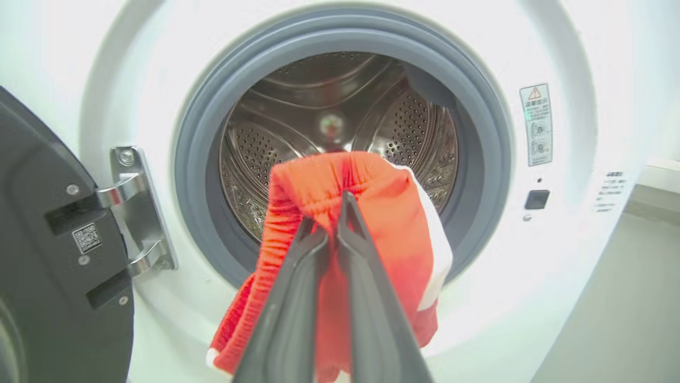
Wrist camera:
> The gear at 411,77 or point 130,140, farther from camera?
I can't spot any gear.
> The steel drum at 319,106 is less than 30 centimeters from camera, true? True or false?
False.
